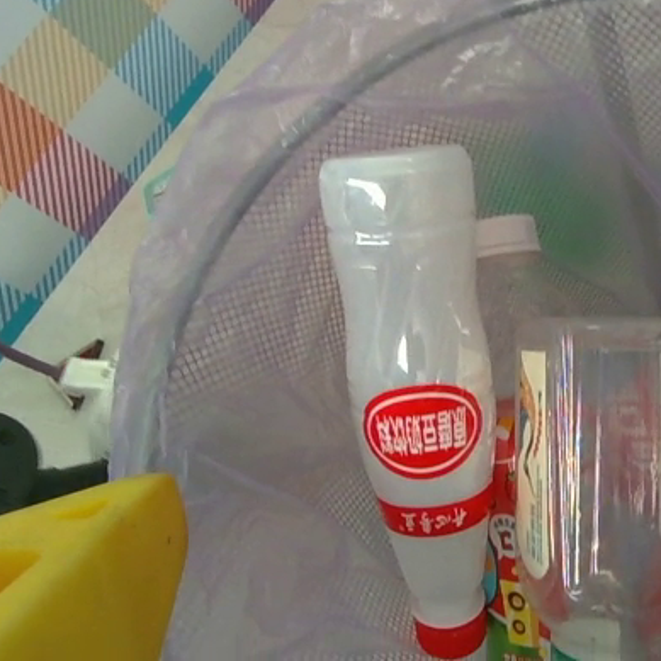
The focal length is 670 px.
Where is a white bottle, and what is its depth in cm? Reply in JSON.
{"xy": [401, 206], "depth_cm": 22.7}
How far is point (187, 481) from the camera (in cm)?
20.2
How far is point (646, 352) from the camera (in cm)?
24.2
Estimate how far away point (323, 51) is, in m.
0.225
